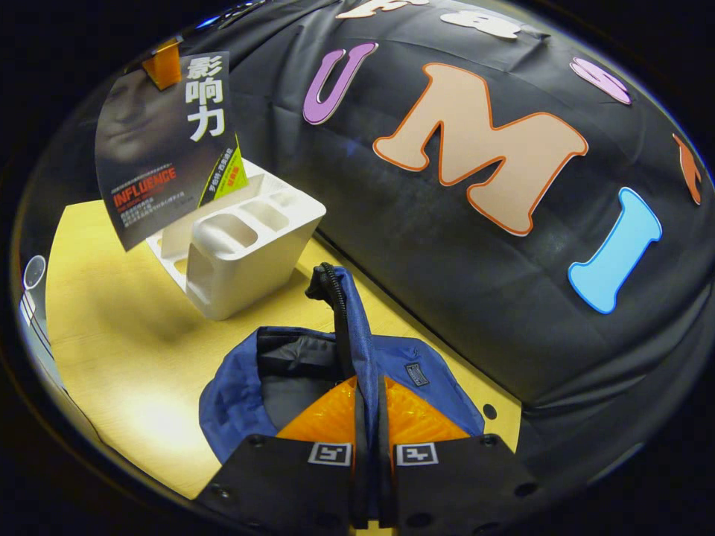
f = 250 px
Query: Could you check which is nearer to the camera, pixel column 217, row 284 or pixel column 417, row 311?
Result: Pixel column 217, row 284
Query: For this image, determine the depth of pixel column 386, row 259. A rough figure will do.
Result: Approx. 23 in
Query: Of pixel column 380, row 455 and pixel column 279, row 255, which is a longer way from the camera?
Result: Pixel column 279, row 255
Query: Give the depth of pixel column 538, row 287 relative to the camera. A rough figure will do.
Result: Approx. 15 in
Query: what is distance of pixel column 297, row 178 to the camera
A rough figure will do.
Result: Approx. 23 in
